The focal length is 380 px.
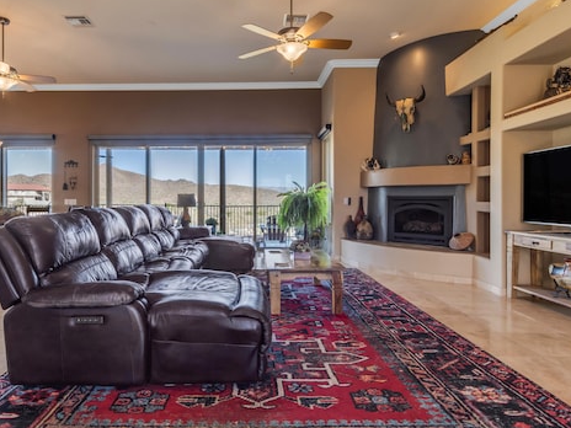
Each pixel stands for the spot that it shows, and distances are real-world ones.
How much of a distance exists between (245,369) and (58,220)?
159 centimetres

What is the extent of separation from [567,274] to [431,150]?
2410 mm

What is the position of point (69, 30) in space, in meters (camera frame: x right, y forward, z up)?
(-2.87, 4.74, 2.44)

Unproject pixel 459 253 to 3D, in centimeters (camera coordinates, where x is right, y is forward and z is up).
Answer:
(213, 501, -49)

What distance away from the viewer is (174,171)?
7479mm

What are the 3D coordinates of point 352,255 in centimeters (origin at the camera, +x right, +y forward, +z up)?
(103, 618, -64)

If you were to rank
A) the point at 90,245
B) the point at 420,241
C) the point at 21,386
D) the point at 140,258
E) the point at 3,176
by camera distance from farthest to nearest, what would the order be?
the point at 3,176 → the point at 420,241 → the point at 140,258 → the point at 90,245 → the point at 21,386

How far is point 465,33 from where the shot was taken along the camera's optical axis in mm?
5276

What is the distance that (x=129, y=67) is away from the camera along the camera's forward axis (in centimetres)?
622

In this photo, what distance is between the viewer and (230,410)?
196 cm

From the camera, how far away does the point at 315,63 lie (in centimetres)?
634

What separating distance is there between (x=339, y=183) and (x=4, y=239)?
16.7 feet

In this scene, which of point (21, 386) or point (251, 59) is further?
point (251, 59)

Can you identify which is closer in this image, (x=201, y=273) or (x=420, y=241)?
(x=201, y=273)

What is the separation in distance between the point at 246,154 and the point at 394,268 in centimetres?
360

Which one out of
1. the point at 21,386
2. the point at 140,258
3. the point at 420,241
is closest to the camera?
the point at 21,386

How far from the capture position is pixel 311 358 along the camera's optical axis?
264 centimetres

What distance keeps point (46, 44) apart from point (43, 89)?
224cm

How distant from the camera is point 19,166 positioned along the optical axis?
7200 millimetres

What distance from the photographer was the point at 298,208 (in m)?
6.46

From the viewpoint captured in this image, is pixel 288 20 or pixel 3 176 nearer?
pixel 288 20

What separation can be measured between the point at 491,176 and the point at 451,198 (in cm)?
85

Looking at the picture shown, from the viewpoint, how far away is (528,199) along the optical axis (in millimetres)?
4325
